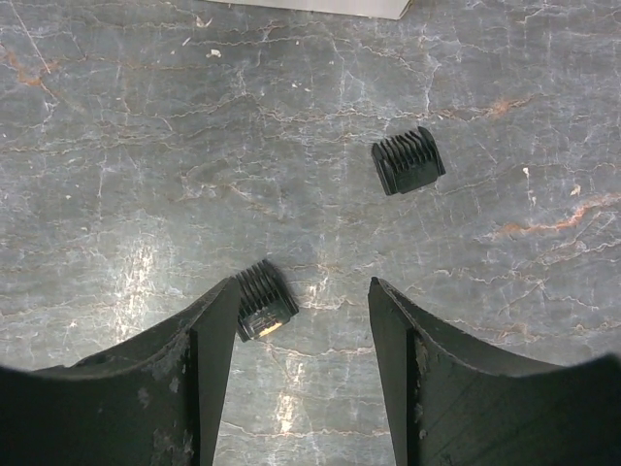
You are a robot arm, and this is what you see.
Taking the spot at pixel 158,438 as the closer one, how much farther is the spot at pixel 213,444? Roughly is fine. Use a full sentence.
In this image, the spot at pixel 213,444 is behind the spot at pixel 158,438 by roughly 0.04 m.
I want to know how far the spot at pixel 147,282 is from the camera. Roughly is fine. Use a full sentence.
Measured from the camera, the spot at pixel 147,282 is 0.29 m away.
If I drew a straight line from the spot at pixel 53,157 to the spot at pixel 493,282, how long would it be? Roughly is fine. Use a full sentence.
Measured in 3D, the distance from the spot at pixel 53,157 to the spot at pixel 493,282 is 0.36 m.
